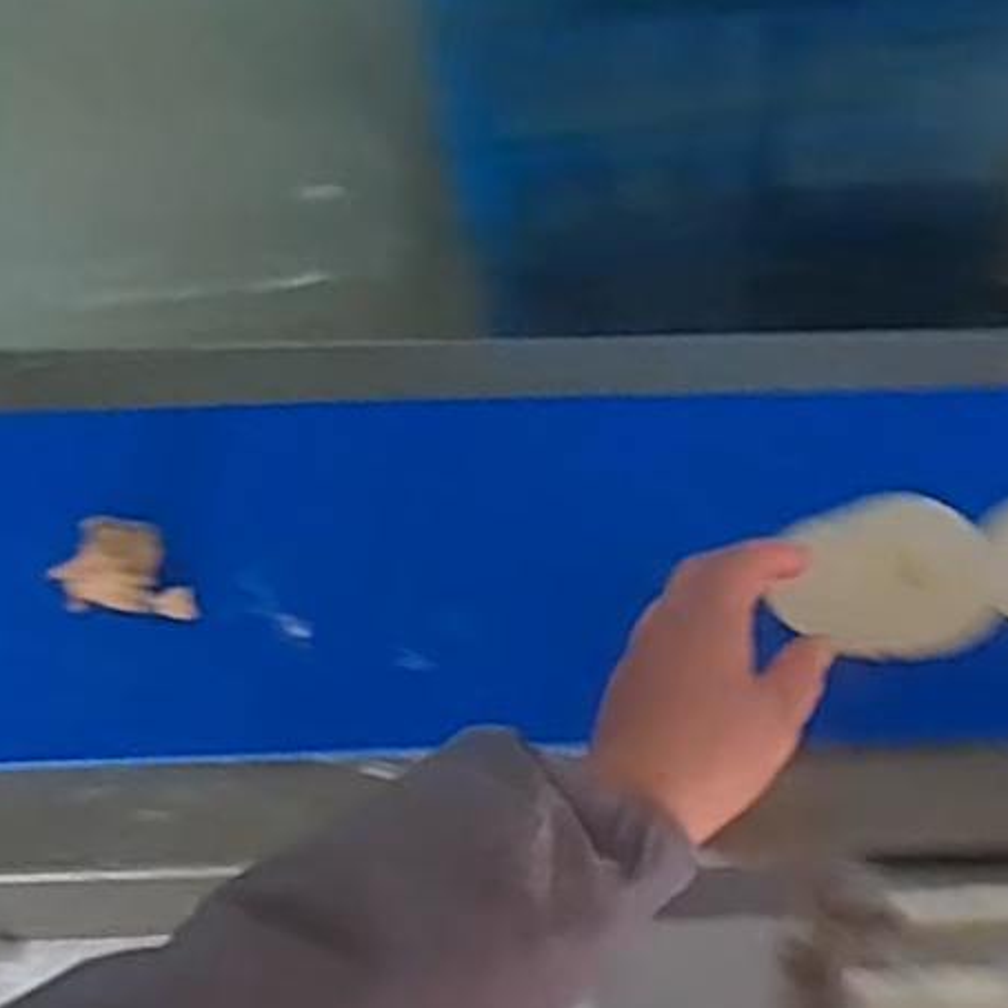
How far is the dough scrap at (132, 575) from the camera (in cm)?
66.3
